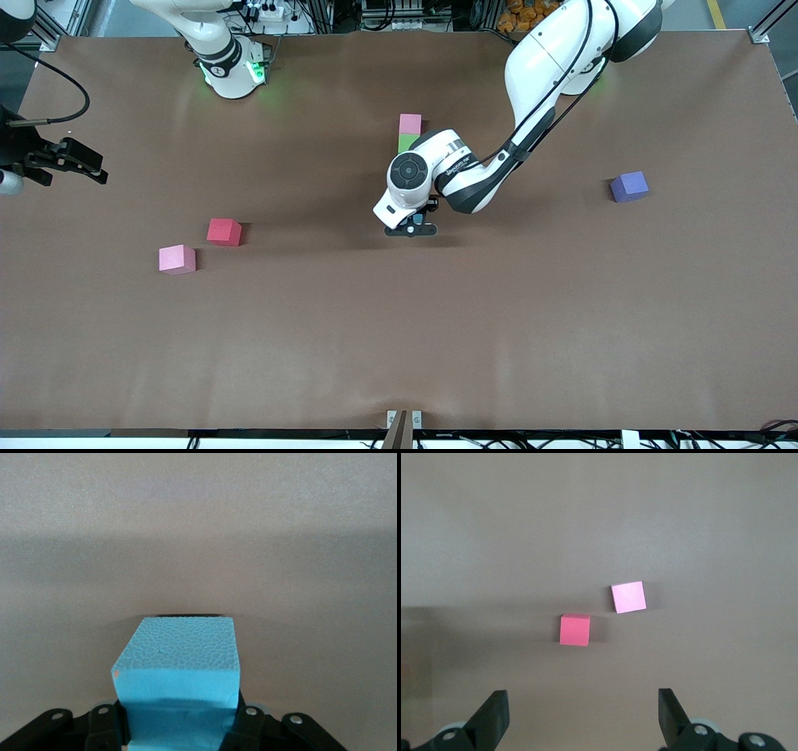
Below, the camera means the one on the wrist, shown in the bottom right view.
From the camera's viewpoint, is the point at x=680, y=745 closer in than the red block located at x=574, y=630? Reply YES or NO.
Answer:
YES.
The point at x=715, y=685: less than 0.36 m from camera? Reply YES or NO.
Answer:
NO.
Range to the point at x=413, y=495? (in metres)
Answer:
0.576 m.
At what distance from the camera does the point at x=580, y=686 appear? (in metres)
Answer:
0.620 m.
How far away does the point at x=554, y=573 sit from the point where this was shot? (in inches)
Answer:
23.3 in.
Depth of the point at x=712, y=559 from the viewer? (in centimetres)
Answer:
58.0 cm.
